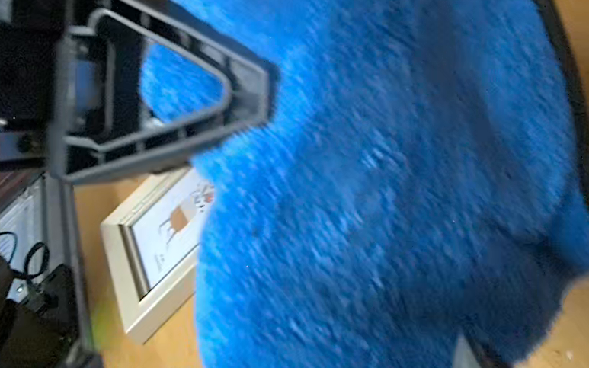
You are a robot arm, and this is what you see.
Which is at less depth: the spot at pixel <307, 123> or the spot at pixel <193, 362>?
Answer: The spot at pixel <307, 123>
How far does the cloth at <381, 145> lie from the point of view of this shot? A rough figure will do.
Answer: About 126 millimeters
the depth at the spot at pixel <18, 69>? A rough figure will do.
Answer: About 152 millimeters
